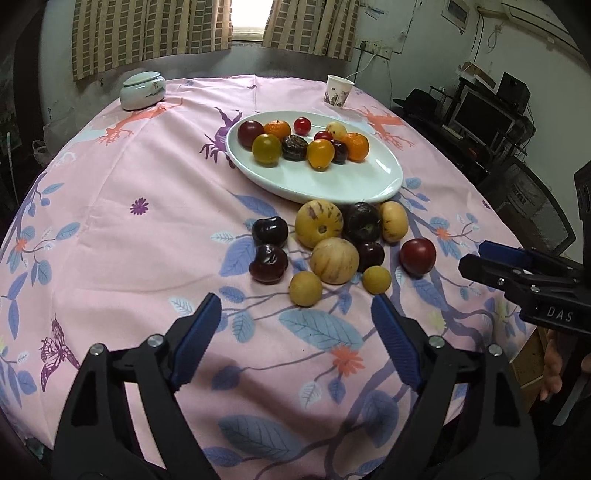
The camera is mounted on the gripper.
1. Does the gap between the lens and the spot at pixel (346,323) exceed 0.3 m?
no
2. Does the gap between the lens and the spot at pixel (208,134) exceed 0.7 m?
no
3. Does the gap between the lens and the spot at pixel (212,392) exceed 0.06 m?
yes
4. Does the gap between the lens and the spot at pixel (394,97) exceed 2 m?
no
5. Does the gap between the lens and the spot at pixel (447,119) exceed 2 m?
no
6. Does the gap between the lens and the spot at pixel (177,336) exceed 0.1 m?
no
